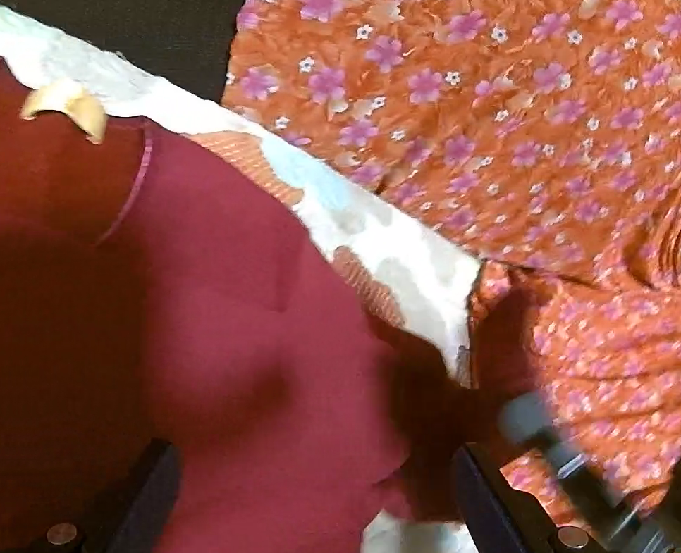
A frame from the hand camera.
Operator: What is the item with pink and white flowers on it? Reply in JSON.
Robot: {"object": "orange floral fabric"}
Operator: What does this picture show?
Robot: A dark red garment and orange floral fabric lie on a pale patterned surface, with dark gripper parts along the bottom edge.
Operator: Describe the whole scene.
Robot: A plain dark red garment fills much of the left and center, with a small curved cream-colored piece near its neckline. Orange fabric with a floral print is on the right, partly bunched up, and a white surface with brown, grey and blue shapes shows between them. Dark gripper parts are visible at the bottom, and a dark area is at the top.
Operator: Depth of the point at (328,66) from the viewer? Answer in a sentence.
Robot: The z-distance from the camera to the point at (328,66) is 301 mm.
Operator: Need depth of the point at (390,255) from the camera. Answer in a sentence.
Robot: In camera coordinates, the point at (390,255) has a depth of 382 mm.
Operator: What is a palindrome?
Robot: A palindrome is a word or phrase that reads the same forwards and backwards, such as "level".
